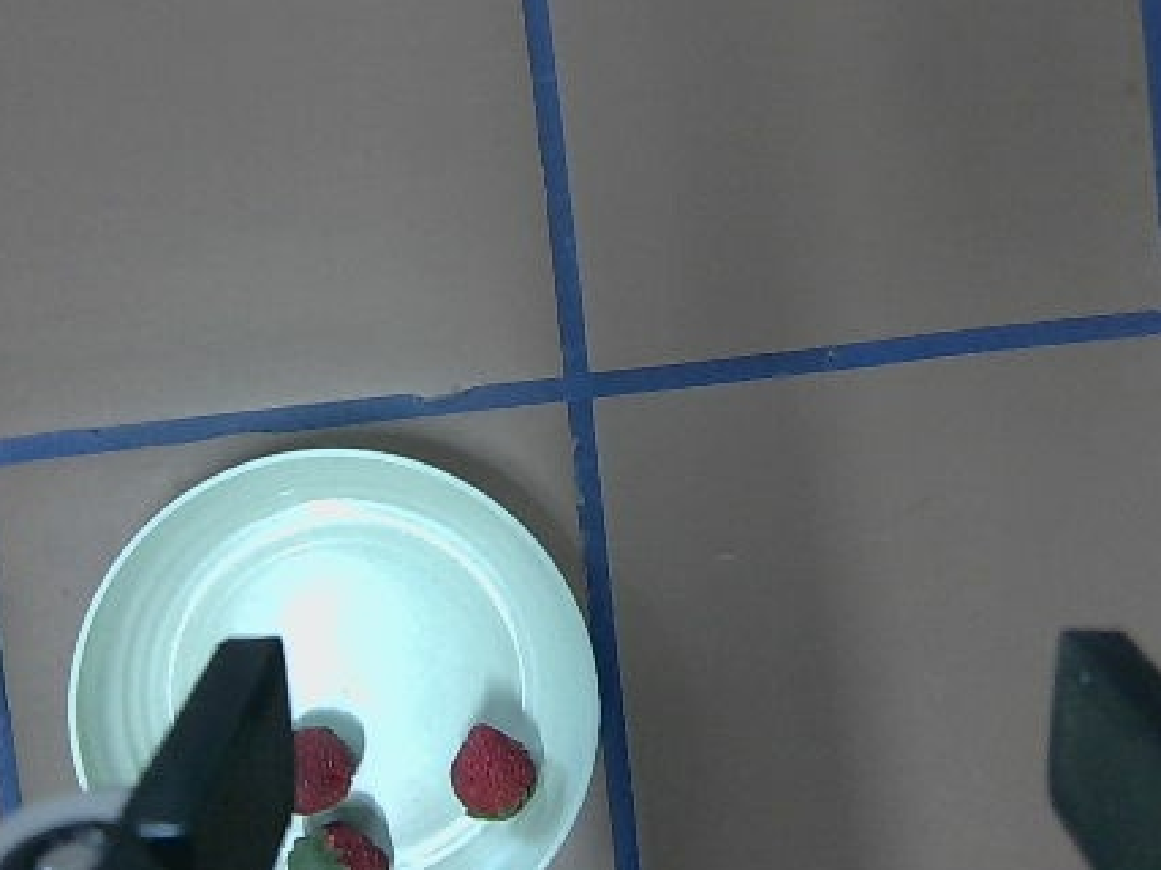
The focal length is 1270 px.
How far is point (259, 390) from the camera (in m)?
0.490
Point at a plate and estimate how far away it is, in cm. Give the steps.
Location: (425, 613)
Endpoints: (149, 523), (545, 864)
Apparent size = √((545 - 149)² + (864 - 523)²) = 523 px
Physical size ≈ 19.6 cm
Depth = focal length · physical size / apparent size = 1270 · 19.6 / 523 = 47.6 cm
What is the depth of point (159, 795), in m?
0.111
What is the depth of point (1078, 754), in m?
0.138
